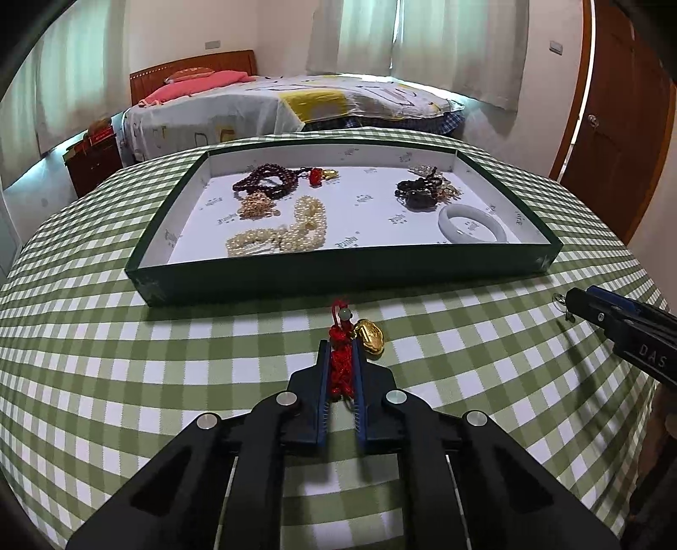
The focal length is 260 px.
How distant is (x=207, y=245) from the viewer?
183 mm

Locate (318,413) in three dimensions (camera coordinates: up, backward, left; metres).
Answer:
(-0.042, -0.076, 0.008)

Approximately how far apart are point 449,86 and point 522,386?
1.770 meters

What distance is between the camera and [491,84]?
3.411 feet

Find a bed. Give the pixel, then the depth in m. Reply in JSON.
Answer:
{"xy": [296, 106], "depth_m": 0.491}

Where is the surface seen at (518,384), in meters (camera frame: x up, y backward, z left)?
(-0.060, -0.120, -0.105)

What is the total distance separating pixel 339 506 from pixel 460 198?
0.304m

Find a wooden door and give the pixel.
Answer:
(613,127)

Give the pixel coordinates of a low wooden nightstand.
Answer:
(93, 163)

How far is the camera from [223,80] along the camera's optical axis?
1.441m

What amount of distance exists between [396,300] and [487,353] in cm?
6.7

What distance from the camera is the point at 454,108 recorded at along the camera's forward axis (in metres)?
1.224

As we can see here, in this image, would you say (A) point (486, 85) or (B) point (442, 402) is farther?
(A) point (486, 85)

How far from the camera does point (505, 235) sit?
0.683 ft

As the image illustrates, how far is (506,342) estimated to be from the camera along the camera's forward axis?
0.462ft

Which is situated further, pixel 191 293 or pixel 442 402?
pixel 191 293

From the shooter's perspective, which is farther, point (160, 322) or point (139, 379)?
point (160, 322)

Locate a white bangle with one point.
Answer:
[472, 224]

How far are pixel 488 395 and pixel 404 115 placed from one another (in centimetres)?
105.0

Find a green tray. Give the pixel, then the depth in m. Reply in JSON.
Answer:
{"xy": [347, 275], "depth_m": 0.147}

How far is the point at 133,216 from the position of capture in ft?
0.719

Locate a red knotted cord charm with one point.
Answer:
[339,372]

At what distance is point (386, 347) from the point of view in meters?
0.136
